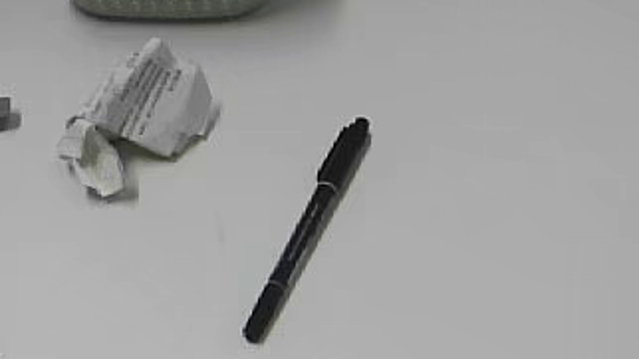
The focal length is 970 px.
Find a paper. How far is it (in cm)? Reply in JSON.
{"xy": [153, 104], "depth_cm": 46.4}
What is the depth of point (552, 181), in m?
0.458
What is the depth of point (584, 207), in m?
0.448
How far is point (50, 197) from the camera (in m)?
0.462
